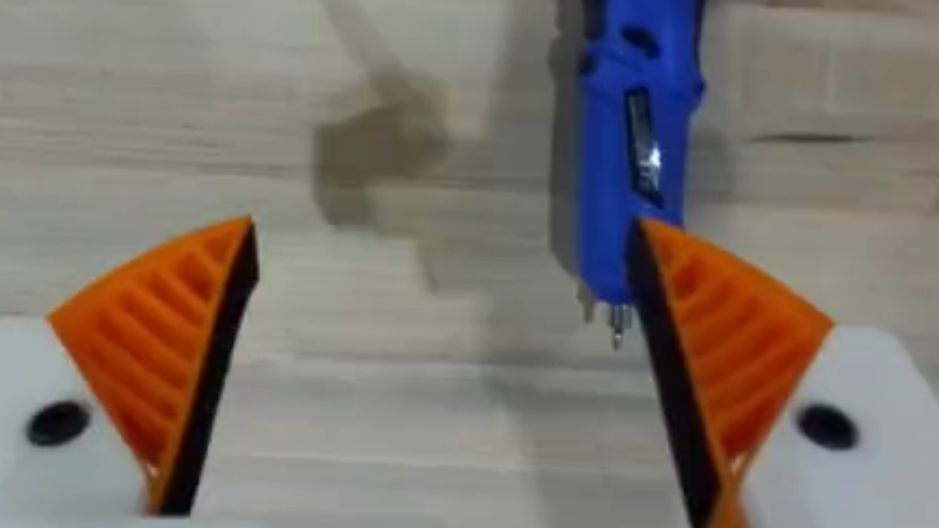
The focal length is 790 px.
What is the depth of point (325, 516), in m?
0.412
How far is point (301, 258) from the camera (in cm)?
38.4
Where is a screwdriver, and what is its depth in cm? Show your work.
Location: (637, 83)
Opposite edges: (580, 96), (699, 96)
Apparent span = 699 - 580 = 119 px
Actual span ≈ 5.1 cm
Depth = focal length * actual span / apparent span = 790 * 5.1 / 119 = 33.9 cm
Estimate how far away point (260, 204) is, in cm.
37.7
